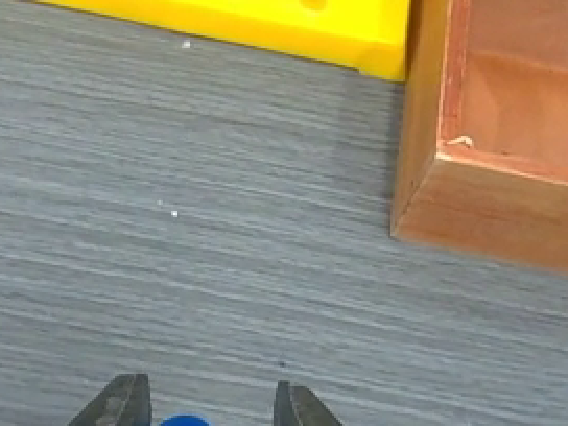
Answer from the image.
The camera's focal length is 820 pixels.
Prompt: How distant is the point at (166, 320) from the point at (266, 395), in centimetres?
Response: That's roughly 3.9 centimetres.

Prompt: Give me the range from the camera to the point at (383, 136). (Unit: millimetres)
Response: About 299 millimetres from the camera.

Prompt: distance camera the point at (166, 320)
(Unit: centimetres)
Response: About 25.1 centimetres.

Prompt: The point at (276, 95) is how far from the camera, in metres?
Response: Roughly 0.302 metres from the viewpoint.

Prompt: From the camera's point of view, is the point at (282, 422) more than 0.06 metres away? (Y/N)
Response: Y

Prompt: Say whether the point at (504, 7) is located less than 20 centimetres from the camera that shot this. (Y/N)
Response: N

